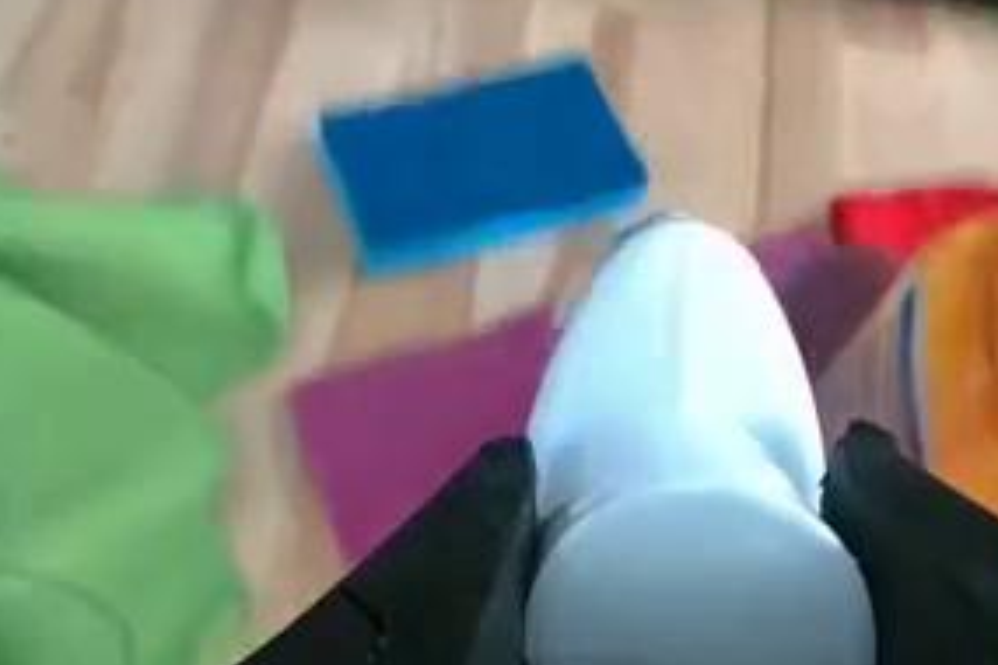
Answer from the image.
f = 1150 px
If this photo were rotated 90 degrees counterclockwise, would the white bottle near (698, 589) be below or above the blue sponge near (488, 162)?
Above

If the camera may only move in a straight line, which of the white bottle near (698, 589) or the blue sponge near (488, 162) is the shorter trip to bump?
The white bottle

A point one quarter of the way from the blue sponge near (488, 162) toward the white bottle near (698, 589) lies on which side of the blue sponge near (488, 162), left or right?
Right

